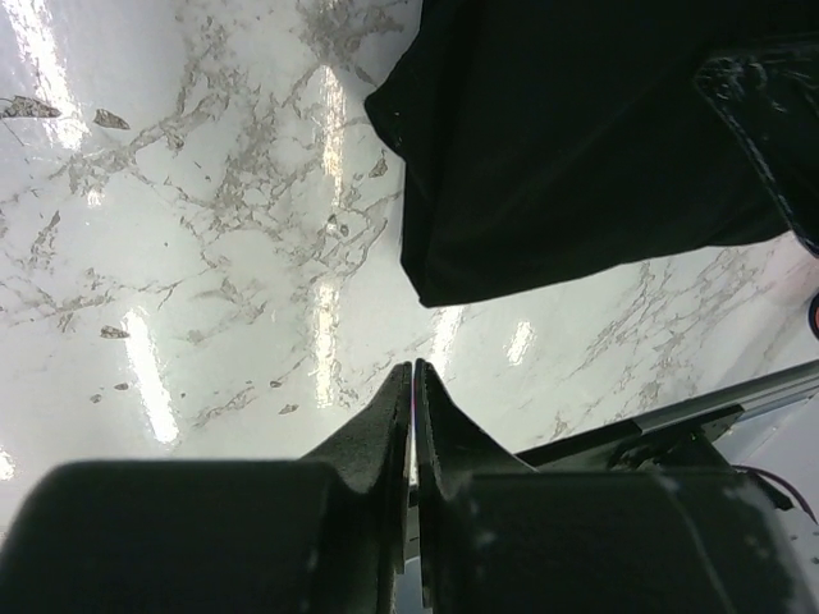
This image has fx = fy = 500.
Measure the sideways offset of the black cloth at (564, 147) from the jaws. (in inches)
2.3 inches right
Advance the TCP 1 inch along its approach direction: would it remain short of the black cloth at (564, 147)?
yes
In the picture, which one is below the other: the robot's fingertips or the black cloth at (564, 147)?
the robot's fingertips
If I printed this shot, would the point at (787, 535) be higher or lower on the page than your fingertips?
lower
